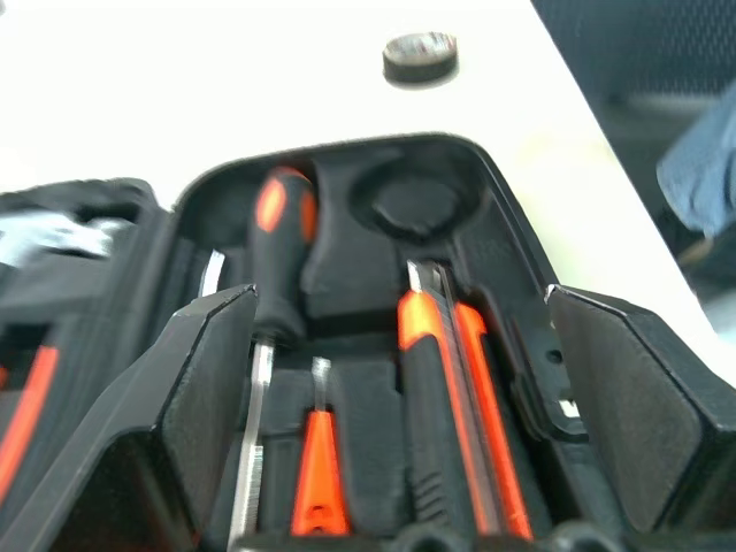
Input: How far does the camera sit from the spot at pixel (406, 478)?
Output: 11.8 cm
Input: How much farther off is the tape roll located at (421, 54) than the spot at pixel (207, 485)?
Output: 22.0 cm
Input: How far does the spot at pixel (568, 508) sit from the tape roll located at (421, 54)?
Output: 27.2 cm
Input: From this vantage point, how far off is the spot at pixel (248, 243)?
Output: 18.5 cm
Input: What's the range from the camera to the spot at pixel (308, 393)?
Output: 13.6 cm
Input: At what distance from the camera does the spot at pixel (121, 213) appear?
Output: 20.4 cm
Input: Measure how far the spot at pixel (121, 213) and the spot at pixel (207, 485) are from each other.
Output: 17.0 cm
